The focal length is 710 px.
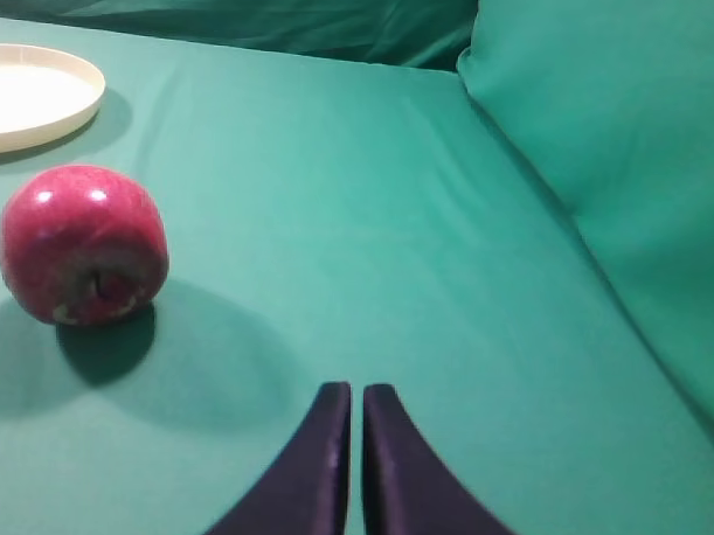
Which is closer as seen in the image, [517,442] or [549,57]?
[517,442]

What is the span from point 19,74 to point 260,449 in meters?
0.374

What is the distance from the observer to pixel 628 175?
0.383 m

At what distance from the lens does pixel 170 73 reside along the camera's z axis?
1.810ft

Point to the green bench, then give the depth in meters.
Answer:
(366, 226), 0.408 meters

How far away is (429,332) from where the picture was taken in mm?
337

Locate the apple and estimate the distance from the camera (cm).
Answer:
[83, 244], 25.2 cm

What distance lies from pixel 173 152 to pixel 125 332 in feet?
0.573

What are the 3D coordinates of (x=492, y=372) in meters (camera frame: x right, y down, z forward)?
(0.061, 0.047, 0.321)

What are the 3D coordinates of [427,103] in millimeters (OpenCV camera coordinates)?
(56, -131, 575)

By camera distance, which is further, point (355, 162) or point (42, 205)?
point (355, 162)

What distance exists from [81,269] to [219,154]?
8.20 inches

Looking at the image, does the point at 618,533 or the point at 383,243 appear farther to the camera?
the point at 383,243

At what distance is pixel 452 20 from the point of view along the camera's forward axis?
662mm

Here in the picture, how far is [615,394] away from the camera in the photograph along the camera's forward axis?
321 millimetres

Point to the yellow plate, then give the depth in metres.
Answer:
[33, 97], 0.479 metres

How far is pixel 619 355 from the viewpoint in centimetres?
34.5

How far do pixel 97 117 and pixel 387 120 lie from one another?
0.203 meters

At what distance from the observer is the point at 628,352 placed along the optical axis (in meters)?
0.348

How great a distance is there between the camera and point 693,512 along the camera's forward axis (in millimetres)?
270
